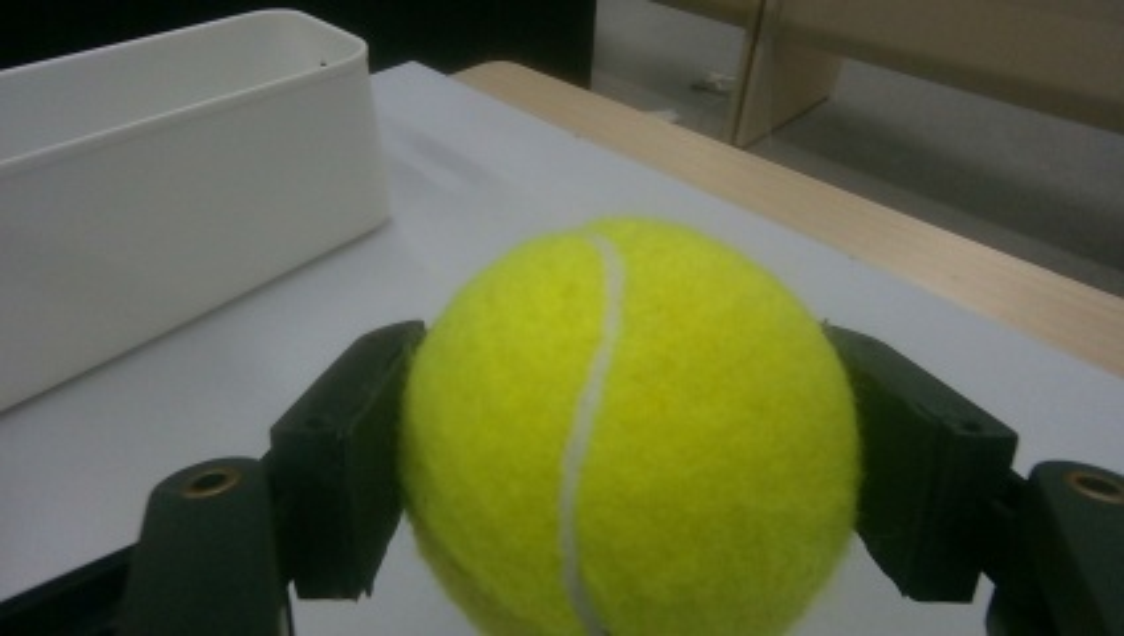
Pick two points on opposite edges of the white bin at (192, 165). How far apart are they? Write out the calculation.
Real size ≈ 13.3 cm
Opposite edges: (140, 42), (202, 310)
Size in pixels = √((202 − 140)² + (310 − 42)²) = 275 px
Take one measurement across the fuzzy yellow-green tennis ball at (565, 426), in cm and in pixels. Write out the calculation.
Real size ≈ 6.0 cm
Opposite edges: (404, 426), (854, 426)
Size in pixels = 854 − 404 = 450 px
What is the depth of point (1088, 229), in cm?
154.9
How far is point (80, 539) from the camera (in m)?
0.198
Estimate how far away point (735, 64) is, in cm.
221.4
